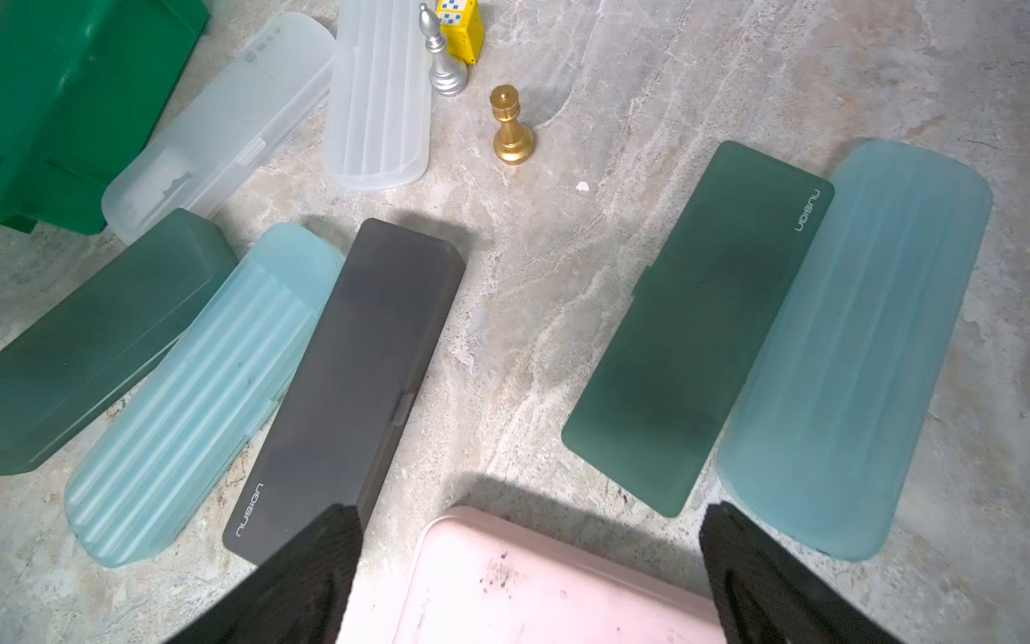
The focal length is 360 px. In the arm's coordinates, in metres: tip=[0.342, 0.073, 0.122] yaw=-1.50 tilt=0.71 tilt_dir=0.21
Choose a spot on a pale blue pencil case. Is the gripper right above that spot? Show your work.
Pale blue pencil case: at (159, 459)
Spot straight below the gripper: (543, 464)
Error right in the image ≈ -0.257 m
Error up in the image ≈ -0.004 m
Image right, in the arm's axes = (cos(yaw), sin(yaw)) = (cos(-1.50), sin(-1.50)) = (0.071, -0.997)
Image up, in the arm's axes = (-sin(yaw), cos(yaw)) = (0.997, 0.071)
Move = error right × image right + error up × image up = -0.257 × (0.071, -0.997) + (-0.004) × (0.997, 0.071) = (-0.022, 0.256) m
Target = tip + move = (0.342, 0.073) + (-0.022, 0.256) = (0.320, 0.329) m
Length of the move = √((-0.022)² + 0.256²) = 0.257 m
Lined up (within 0.02 m)? 0.257 ≥ 0.02, so no
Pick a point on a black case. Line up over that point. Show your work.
Black case: at (334, 434)
Spot straight below the gripper: (543, 464)
Error right in the image ≈ -0.120 m
Error up in the image ≈ 0.015 m
Image right, in the arm's axes = (cos(yaw), sin(yaw)) = (cos(-1.50), sin(-1.50)) = (0.071, -0.997)
Image up, in the arm's axes = (-sin(yaw), cos(yaw)) = (0.997, 0.071)
Move = error right × image right + error up × image up = -0.120 × (0.071, -0.997) + 0.015 × (0.997, 0.071) = (0.006, 0.121) m
Target = tip + move = (0.342, 0.073) + (0.006, 0.121) = (0.348, 0.194) m
Length of the move = √(0.006² + 0.121²) = 0.121 m
Lined up to begin with (within 0.02 m)? 0.121 ≥ 0.02, so no
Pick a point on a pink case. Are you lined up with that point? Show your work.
Pink case: at (499, 584)
Spot straight below the gripper: (543, 464)
Error right in the image ≈ -0.019 m
Error up in the image ≈ -0.049 m
Image right, in the arm's axes = (cos(yaw), sin(yaw)) = (cos(-1.50), sin(-1.50)) = (0.071, -0.997)
Image up, in the arm's axes = (-sin(yaw), cos(yaw)) = (0.997, 0.071)
Move = error right × image right + error up × image up = -0.019 × (0.071, -0.997) + (-0.049) × (0.997, 0.071) = (-0.050, 0.015) m
Target = tip + move = (0.342, 0.073) + (-0.050, 0.015) = (0.292, 0.088) m
Length of the move = √((-0.050)² + 0.015²) = 0.052 m
Lined up (within 0.02 m)? 0.052 ≥ 0.02, so no
